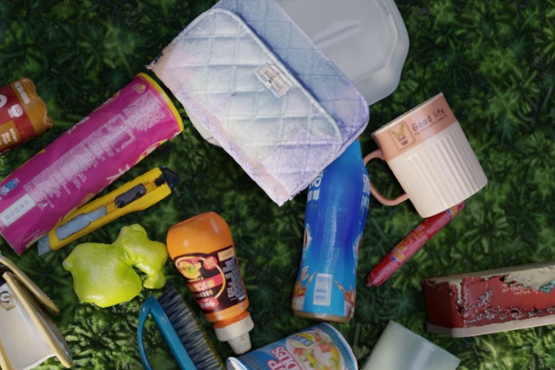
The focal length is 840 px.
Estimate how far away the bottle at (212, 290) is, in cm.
86.1
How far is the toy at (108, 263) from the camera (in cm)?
85.6
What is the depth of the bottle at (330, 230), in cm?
87.8
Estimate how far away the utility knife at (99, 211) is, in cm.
86.4
